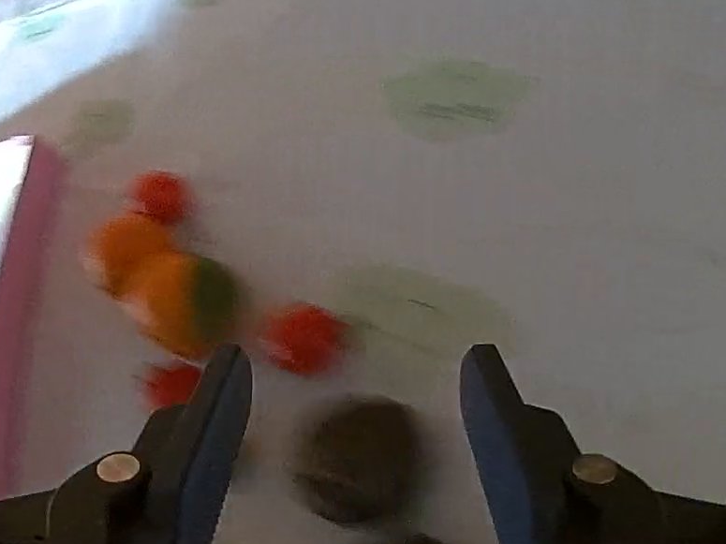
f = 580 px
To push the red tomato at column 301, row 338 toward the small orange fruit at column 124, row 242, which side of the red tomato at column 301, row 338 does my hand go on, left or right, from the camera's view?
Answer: Right
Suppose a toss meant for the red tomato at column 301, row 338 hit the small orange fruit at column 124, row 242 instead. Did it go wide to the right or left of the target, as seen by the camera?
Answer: Left
